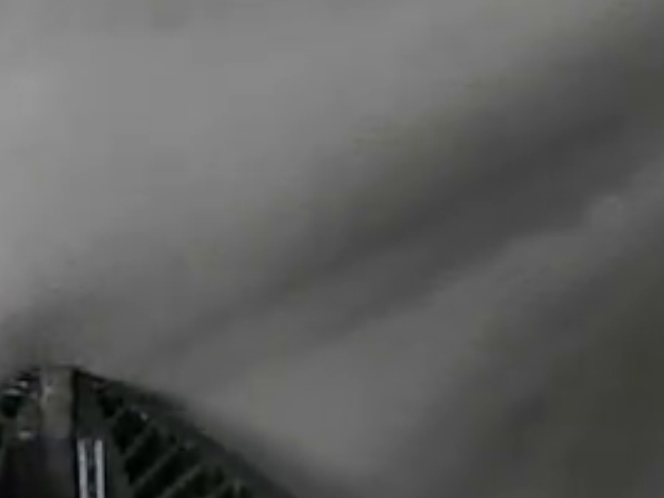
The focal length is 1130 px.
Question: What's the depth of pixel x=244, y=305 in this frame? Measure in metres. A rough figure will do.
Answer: Its depth is about 0.14m.

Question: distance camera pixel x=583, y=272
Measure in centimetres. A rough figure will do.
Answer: 15cm, roughly.

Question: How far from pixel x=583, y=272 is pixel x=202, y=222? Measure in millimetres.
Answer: 48mm or so.

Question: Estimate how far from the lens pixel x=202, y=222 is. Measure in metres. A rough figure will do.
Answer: The camera is 0.13m from pixel x=202, y=222.

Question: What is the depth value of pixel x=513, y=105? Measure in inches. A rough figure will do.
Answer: 5in or so.

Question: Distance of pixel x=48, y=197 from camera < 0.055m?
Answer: no

